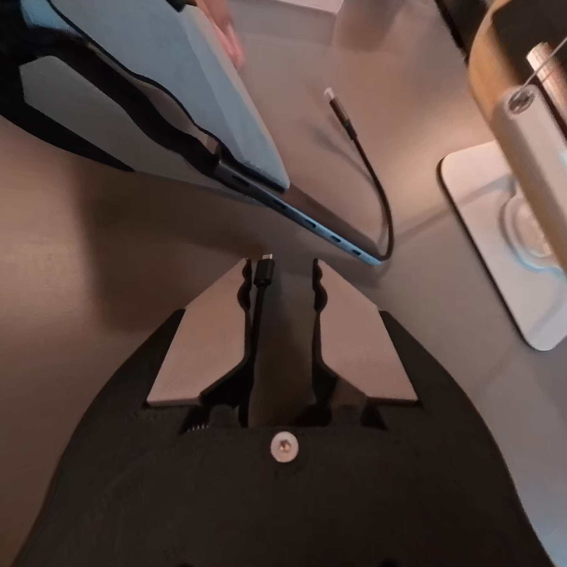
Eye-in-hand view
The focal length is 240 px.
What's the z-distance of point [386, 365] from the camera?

7.2 cm

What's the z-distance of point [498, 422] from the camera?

21.1 cm

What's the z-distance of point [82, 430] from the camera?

5.6 cm

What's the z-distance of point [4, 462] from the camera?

11.8 cm

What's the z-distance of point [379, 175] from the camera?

22.9 cm

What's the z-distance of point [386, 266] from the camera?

21.0 cm

